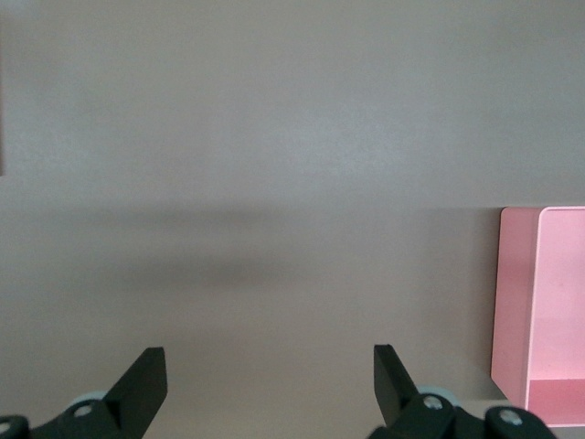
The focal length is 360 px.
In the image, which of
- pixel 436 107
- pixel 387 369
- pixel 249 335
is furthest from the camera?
pixel 249 335

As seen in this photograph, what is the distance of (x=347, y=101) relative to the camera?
542 millimetres

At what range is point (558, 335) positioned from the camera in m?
0.59

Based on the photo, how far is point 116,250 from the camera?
56.1 cm

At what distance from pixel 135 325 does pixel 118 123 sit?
32.3 centimetres

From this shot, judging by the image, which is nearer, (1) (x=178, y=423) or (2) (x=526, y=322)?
(2) (x=526, y=322)

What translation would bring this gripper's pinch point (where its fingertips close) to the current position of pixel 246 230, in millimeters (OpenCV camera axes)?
(-66, -44, 399)

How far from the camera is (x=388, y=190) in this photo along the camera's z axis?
56.0 cm

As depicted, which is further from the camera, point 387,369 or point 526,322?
point 526,322

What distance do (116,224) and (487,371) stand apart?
0.66m

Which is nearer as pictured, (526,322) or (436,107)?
(526,322)

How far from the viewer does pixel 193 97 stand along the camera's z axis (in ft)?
1.76

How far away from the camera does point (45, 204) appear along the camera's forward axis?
550 mm

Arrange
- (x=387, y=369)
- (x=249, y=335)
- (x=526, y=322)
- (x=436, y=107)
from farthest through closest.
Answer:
1. (x=249, y=335)
2. (x=436, y=107)
3. (x=526, y=322)
4. (x=387, y=369)

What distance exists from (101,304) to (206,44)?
441 mm

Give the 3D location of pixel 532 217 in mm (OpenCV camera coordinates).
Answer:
(332, -5, 489)

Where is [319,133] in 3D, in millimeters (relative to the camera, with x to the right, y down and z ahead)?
(38, -134, 547)

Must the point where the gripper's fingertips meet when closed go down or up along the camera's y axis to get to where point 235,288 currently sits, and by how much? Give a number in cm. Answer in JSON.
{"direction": "down", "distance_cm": 5.0}

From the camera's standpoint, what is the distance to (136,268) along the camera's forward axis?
1.854 ft

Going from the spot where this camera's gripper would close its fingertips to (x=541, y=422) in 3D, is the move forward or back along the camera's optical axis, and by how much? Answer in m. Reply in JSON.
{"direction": "back", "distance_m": 0.070}

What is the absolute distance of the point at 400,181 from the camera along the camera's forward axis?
0.56 m

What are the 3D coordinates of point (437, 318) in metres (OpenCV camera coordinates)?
(0.237, 0.163, 0.586)

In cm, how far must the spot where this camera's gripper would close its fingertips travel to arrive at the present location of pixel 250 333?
44.1

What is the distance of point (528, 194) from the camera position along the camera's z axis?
1.854ft

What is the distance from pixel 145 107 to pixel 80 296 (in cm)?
32.1

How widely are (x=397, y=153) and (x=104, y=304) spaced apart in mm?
528
